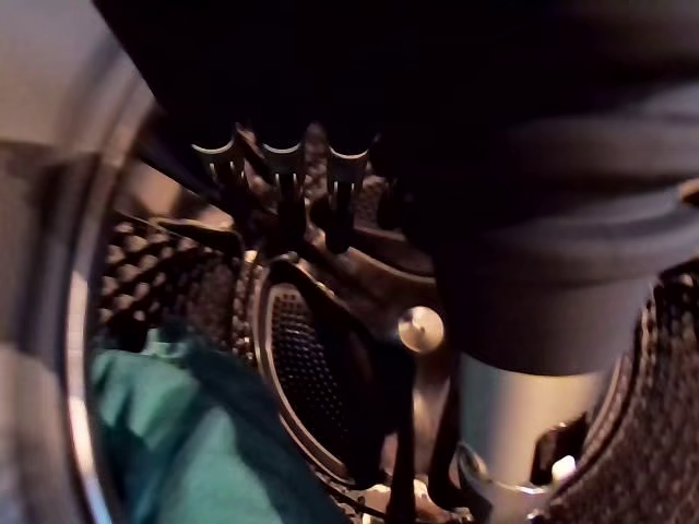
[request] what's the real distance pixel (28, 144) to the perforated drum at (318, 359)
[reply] 44.6 centimetres
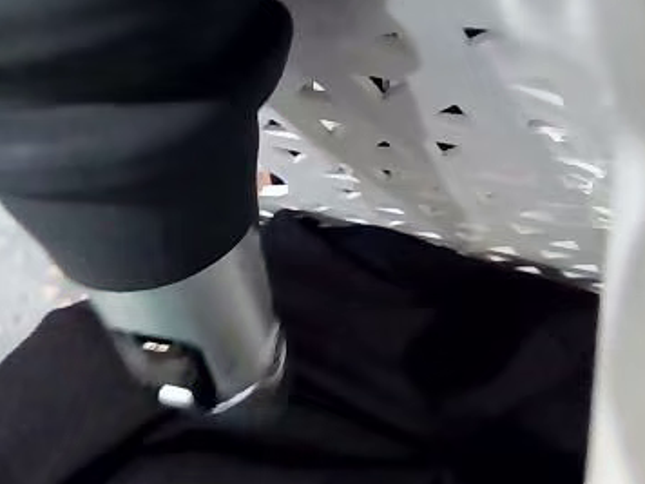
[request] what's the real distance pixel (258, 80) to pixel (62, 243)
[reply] 4.2 centimetres
